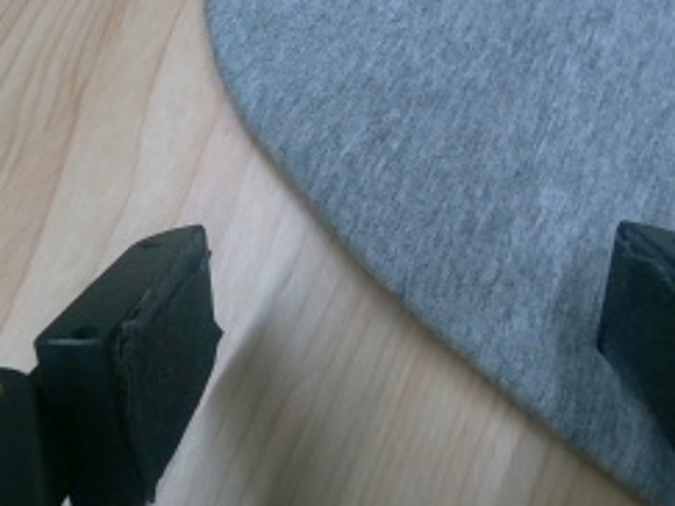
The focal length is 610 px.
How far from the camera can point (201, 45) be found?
0.143 metres

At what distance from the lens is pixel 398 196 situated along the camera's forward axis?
4.70 inches

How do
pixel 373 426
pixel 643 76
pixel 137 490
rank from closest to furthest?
pixel 137 490
pixel 373 426
pixel 643 76

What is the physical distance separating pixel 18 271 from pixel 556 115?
11.3 centimetres

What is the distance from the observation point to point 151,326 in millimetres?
74

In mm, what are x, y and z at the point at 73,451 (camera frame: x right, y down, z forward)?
(-30, 23, 70)

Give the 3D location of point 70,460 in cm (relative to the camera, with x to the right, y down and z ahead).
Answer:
(-3.1, 2.4, 7.0)

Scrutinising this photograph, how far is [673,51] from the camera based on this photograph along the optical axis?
4.99 inches

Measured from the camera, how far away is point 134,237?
123 millimetres

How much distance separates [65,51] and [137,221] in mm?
52

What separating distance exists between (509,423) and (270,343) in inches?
1.75

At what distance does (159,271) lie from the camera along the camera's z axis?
83 millimetres

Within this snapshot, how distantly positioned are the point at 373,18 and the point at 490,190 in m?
0.052

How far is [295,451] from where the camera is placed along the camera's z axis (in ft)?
0.334

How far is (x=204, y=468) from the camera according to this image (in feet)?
0.336

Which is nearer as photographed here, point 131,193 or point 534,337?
point 534,337

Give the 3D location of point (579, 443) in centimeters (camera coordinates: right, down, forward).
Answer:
(4.0, 3.1, 9.6)

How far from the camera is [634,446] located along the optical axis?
0.312 ft

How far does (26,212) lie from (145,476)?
3.08 inches

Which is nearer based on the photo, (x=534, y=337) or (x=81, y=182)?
(x=534, y=337)

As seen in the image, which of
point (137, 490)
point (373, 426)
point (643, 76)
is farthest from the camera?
point (643, 76)
